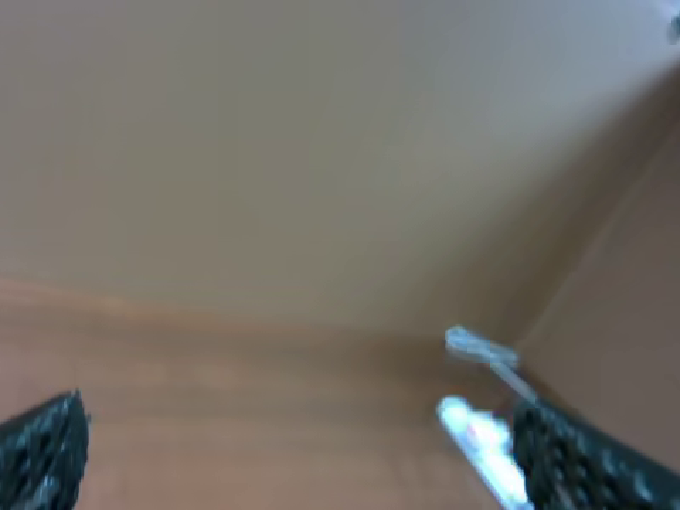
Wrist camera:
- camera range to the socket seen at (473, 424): 70 cm
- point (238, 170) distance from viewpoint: 64 cm
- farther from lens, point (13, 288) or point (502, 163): Point (502, 163)
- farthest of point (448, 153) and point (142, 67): Point (448, 153)
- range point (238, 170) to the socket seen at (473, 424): 51 cm
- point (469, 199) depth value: 85 cm
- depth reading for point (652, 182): 96 cm
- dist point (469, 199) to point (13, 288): 74 cm
